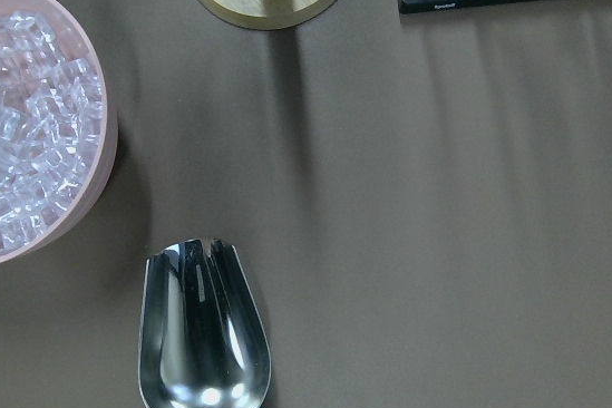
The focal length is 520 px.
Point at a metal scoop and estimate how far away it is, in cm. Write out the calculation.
Pixel: (204, 353)
Opposite edges: (138, 371), (270, 371)
Apparent size = 270 - 138 = 132 px
Actual size ~ 9.7 cm
Depth = focal length * actual size / apparent size = 520 * 9.7 / 132 = 38.2 cm
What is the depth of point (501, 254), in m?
0.393
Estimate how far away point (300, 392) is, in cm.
40.0
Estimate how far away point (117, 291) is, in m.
0.420
